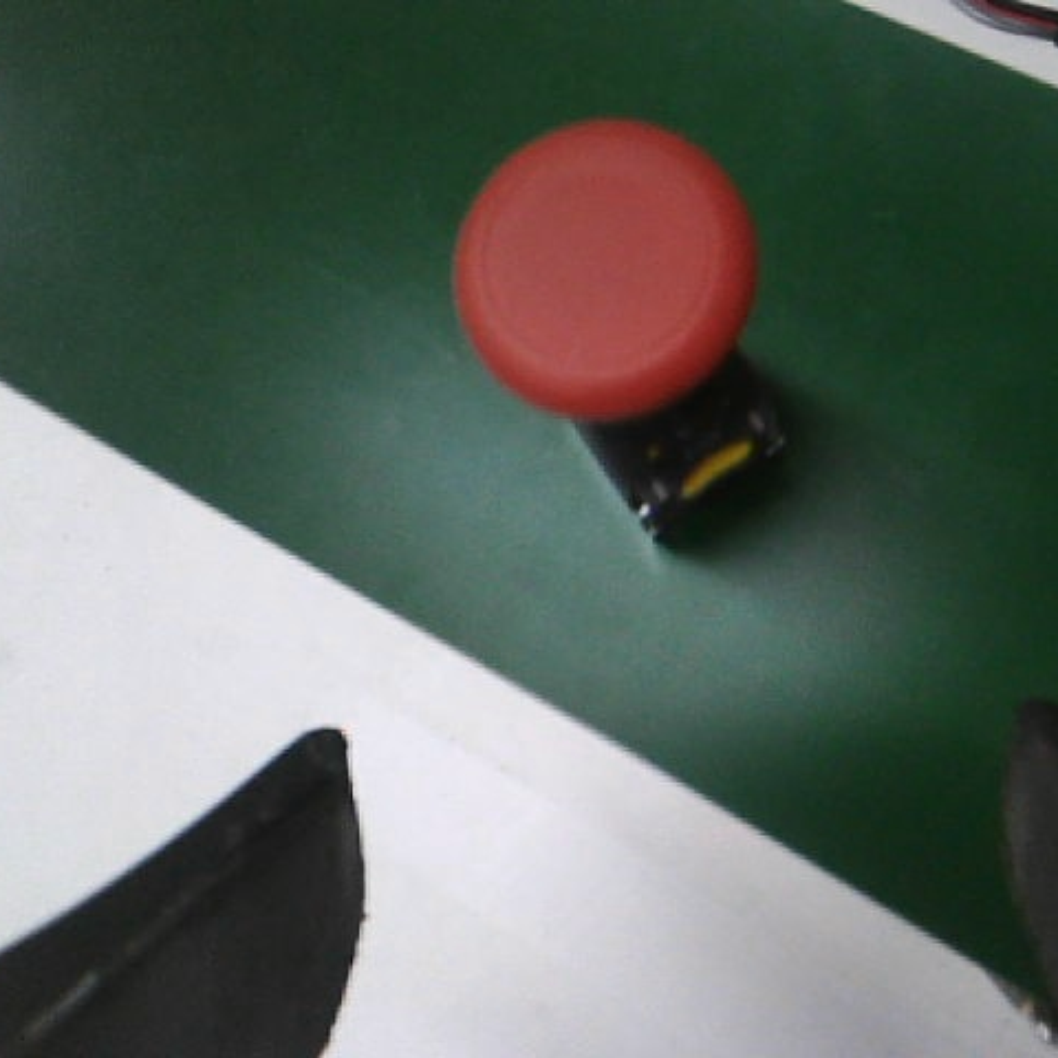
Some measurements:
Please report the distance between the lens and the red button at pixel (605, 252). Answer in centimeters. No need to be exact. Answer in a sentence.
The distance from the camera to the red button at pixel (605, 252) is 13 centimeters.
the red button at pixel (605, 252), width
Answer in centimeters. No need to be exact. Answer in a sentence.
A grasp on the red button at pixel (605, 252) requires a jaw opening of about 4 centimeters.
